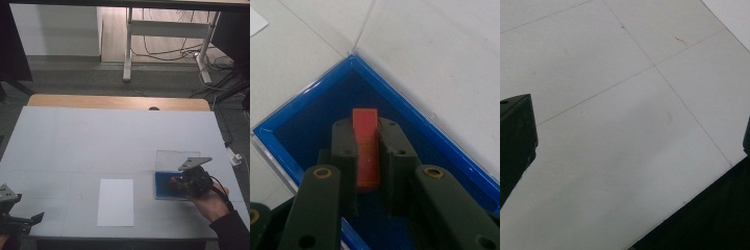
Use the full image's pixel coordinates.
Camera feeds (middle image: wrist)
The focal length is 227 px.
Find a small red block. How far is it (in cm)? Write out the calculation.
Pixel: (365, 143)
Endpoints: (365, 108), (366, 190)
Size in the image = sqrt((366 - 365)^2 + (190 - 108)^2) = 82 px
True size: about 3.8 cm
Distance from the camera = focal length * true size / size in the image = 227 * 3.8 / 82 = 10.5 cm
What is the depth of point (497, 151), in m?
0.15
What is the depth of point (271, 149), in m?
0.13
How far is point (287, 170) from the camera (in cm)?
12.5
